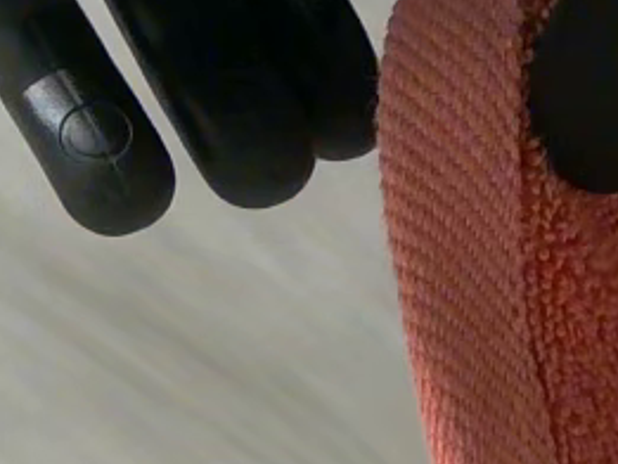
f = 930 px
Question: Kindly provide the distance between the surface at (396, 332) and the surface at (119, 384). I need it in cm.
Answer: 17.5 cm

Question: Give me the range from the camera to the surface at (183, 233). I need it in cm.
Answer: 60.0 cm

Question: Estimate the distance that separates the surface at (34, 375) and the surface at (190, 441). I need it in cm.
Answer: 10.1 cm

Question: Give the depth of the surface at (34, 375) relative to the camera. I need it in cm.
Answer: 56.2 cm

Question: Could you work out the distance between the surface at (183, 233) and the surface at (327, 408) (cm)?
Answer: 14.4 cm

